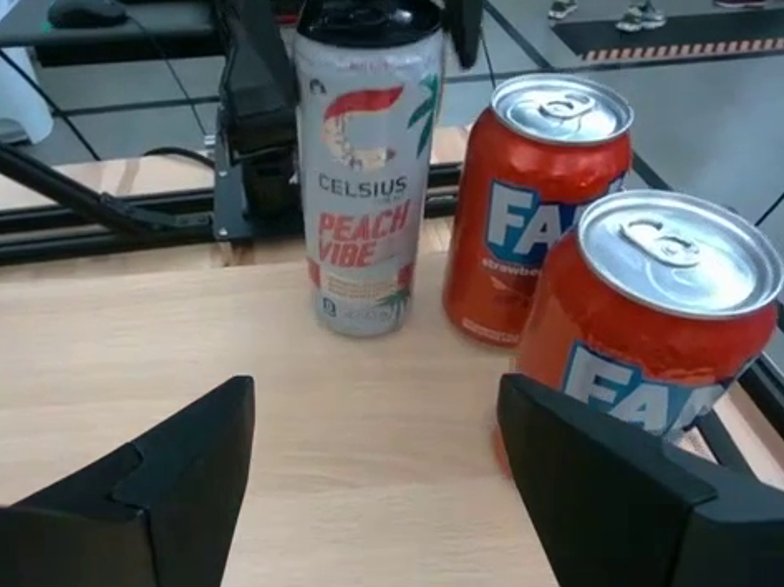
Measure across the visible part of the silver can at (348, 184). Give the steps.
Actual size ~ 5.5 cm
Edge pixels: (300, 186), (426, 182)
Size in pixels = sqrt((426 - 300)**2 + (186 - 182)**2) = 126 px
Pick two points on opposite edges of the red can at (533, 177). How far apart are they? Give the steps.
Actual size ~ 12.9 cm
Edge pixels: (450, 317), (592, 81)
Size in pixels = sqrt((592 - 450)**2 + (317 - 81)**2) = 275 px
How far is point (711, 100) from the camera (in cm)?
246.7
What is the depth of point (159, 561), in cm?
6.3
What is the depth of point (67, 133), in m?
2.422
